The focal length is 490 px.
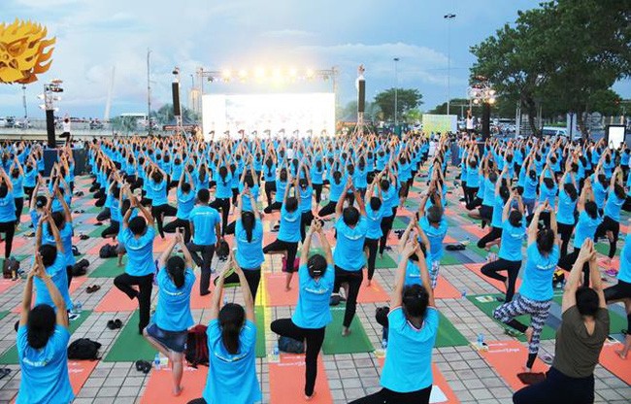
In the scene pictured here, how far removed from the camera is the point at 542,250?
5852 mm

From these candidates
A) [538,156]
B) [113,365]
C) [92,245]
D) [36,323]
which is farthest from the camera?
[538,156]

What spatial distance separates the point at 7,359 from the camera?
20.8 feet

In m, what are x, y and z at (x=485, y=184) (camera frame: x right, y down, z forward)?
(4.02, -0.42, 11.65)

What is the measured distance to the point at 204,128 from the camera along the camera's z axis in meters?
33.2

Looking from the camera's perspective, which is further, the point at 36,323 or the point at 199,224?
the point at 199,224

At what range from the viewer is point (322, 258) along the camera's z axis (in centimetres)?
499

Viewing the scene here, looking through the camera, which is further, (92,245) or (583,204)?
(92,245)

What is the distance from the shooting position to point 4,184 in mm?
10172

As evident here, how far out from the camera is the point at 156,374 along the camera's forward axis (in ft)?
19.4

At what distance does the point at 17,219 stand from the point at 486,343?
12.1 m

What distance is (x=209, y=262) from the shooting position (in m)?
8.23

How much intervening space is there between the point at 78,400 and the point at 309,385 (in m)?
2.54

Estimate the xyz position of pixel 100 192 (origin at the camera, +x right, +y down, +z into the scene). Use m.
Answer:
(-6.59, -0.28, 15.12)

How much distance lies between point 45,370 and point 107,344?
3096 mm

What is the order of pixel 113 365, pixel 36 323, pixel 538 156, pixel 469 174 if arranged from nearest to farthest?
pixel 36 323 → pixel 113 365 → pixel 469 174 → pixel 538 156

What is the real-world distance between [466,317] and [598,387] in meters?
2.24

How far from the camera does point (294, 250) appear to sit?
8.30 m

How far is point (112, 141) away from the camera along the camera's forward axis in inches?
974

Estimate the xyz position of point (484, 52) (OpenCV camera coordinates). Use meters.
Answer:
(12.57, -11.06, 36.62)

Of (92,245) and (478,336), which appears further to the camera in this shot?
(92,245)

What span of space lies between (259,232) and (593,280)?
4092 mm

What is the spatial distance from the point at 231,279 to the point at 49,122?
2128cm
